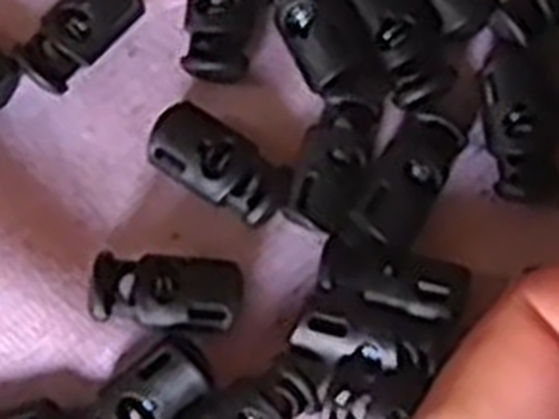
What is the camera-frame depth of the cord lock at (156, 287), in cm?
24.3
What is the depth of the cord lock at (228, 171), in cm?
25.1
